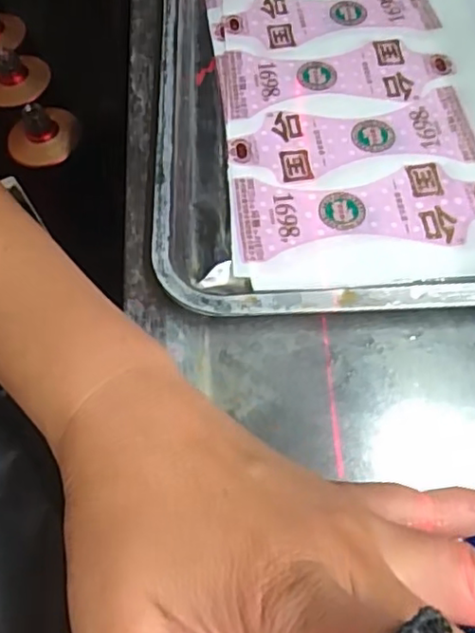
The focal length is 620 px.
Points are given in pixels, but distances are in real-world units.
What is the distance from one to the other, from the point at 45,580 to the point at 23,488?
4.4cm

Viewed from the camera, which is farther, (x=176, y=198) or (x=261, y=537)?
(x=176, y=198)

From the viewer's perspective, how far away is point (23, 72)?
0.679 metres

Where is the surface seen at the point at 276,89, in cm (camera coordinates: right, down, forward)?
(2.6, -15.2, 39.8)

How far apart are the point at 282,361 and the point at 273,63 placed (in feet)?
0.702

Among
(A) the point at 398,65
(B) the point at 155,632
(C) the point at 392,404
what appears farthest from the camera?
(A) the point at 398,65

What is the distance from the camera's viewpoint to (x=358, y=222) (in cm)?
34.9

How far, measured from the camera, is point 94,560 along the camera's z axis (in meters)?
0.174

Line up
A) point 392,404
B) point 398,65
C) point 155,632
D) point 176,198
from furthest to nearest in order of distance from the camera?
point 398,65, point 176,198, point 392,404, point 155,632

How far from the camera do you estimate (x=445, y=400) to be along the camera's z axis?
1.024 feet

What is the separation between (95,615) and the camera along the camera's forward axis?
16.6 centimetres

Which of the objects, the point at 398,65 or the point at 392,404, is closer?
the point at 392,404

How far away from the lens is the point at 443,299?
31.2cm

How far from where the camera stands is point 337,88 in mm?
398

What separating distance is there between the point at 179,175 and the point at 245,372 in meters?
0.125

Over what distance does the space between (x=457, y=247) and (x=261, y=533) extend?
0.224m

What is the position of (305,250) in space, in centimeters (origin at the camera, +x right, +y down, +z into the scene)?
(3.8, -3.8, 34.0)

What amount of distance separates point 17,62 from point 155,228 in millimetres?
478

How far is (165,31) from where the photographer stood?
399mm

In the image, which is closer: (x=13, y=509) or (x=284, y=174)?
(x=13, y=509)

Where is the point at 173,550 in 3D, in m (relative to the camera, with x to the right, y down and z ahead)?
(-0.017, 0.060, 0.171)

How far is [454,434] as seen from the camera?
1.001 ft

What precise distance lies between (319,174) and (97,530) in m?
0.253
